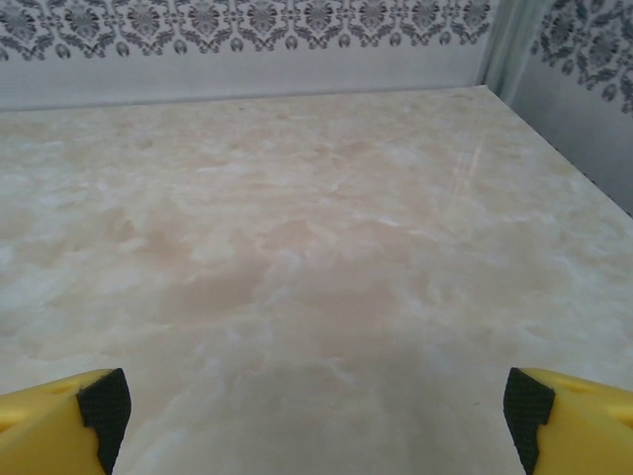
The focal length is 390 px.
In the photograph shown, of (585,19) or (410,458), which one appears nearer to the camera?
(410,458)

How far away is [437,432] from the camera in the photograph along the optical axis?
17.6 cm

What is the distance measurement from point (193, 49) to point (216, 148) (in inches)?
5.73

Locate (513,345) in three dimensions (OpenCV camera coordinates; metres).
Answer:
(0.107, 0.056, 0.209)

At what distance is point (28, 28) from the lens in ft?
1.25

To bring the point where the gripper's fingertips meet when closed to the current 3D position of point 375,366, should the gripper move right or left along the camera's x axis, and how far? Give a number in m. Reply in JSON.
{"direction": "right", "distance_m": 0.029}

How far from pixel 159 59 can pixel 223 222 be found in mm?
251

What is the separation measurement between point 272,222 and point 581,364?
20.2 cm

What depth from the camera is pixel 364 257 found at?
0.26m

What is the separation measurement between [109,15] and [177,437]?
15.83 inches

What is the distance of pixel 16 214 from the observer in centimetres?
27.9

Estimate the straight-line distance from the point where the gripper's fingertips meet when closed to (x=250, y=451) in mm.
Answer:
99

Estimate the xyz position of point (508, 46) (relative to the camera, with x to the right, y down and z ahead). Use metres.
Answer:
(0.222, -0.226, 0.446)

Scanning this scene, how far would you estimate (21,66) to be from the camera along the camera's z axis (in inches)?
15.80

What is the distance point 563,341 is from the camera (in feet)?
0.69

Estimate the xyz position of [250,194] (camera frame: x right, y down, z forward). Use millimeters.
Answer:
(-51, -37, 301)

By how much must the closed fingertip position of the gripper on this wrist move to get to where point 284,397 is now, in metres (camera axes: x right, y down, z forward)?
(-0.016, 0.039, 0.093)

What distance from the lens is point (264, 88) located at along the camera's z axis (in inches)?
17.77

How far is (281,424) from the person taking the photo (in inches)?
6.99

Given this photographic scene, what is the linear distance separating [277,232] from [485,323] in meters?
0.14

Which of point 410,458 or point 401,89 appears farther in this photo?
point 401,89

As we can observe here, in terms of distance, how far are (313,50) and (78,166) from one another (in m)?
0.27

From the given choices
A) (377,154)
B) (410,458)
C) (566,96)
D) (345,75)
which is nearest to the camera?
(410,458)

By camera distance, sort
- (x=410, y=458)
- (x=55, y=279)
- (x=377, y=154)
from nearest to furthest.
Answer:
1. (x=410, y=458)
2. (x=55, y=279)
3. (x=377, y=154)

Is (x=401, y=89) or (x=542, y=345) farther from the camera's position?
(x=401, y=89)

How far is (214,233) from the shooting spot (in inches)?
10.58

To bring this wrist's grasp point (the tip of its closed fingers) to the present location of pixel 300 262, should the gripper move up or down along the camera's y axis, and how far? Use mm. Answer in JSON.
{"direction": "up", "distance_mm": 22}
